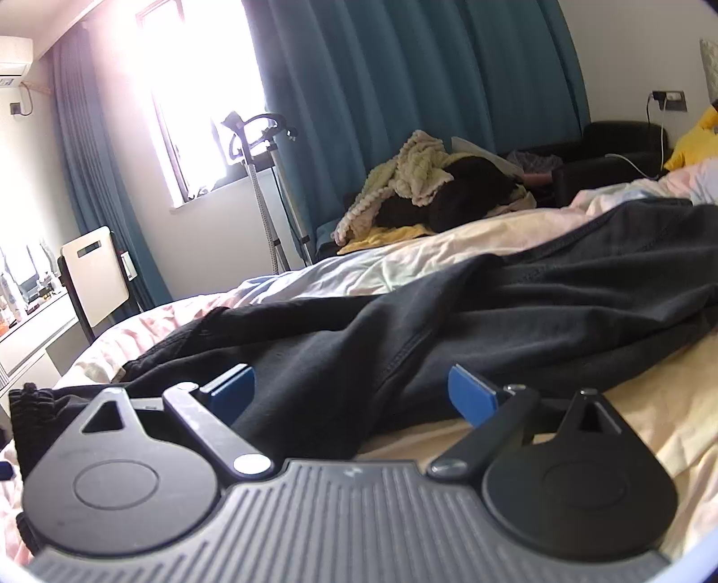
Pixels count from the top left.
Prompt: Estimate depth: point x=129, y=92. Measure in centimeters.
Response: roughly 139.8 cm

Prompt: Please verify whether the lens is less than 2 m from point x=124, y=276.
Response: yes

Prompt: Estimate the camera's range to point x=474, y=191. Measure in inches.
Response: roughly 42.5 in

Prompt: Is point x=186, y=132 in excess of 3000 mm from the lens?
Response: no

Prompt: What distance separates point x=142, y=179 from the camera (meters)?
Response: roughly 1.619 m

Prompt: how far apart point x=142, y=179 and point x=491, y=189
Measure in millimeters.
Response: roughly 1838 mm

